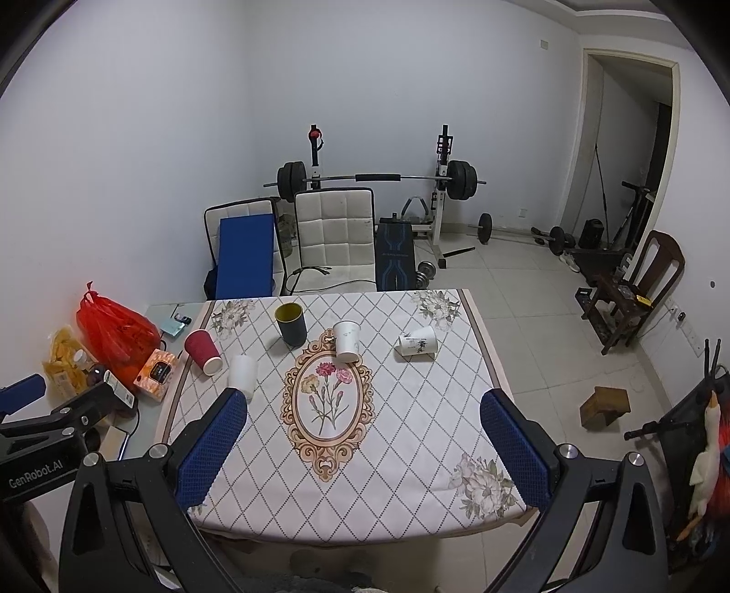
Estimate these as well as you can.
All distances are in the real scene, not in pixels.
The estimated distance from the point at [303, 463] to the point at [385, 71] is 254 centimeters.
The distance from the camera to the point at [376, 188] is 246 centimeters.
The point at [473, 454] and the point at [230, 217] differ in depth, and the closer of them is the point at [473, 454].
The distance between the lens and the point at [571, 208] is 246 centimeters.
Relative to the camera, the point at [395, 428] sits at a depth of 59 centimeters.
